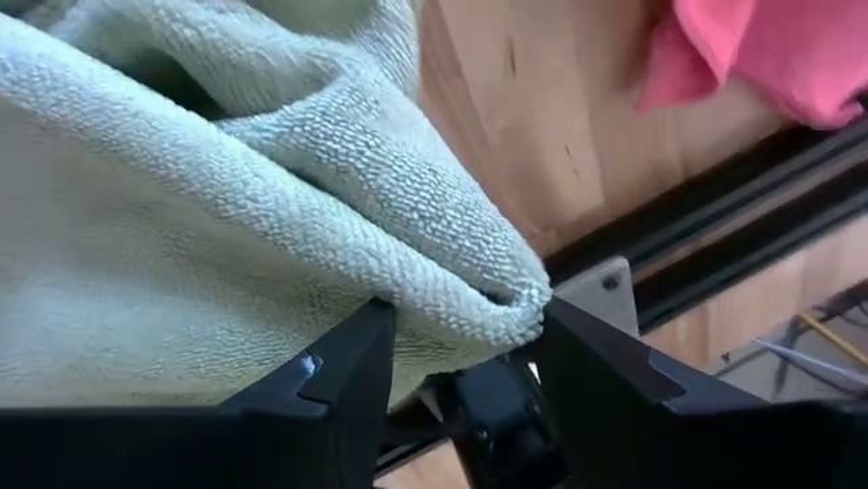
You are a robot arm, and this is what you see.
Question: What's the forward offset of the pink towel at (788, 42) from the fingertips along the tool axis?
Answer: 8.3 cm

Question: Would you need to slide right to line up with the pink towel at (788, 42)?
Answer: yes

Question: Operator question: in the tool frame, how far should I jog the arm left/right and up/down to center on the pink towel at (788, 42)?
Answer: right: 12.3 cm, up: 6.8 cm

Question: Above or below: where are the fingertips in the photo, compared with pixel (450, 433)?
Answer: above

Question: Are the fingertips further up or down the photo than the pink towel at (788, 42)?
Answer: down

